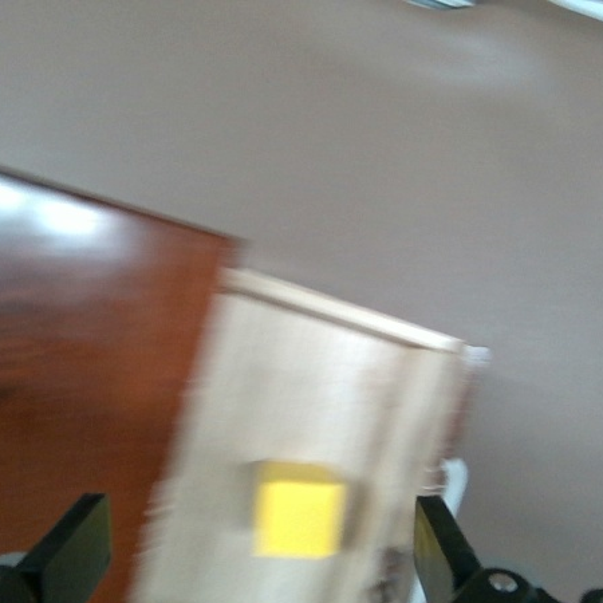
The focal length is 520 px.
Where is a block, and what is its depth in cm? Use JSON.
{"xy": [298, 517], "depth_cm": 35.5}
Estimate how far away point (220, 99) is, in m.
0.50
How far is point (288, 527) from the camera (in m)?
0.35
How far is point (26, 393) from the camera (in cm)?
28.4
